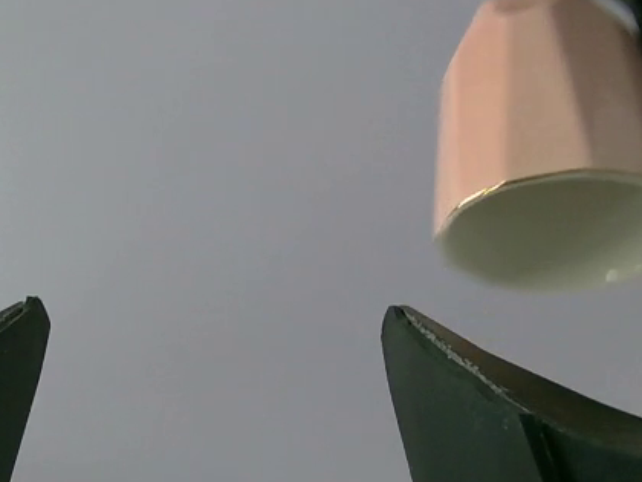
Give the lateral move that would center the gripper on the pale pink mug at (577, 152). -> Right by 11.4 cm
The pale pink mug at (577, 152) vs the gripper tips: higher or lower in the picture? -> Higher
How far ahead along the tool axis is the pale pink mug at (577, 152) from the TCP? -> About 6.4 cm
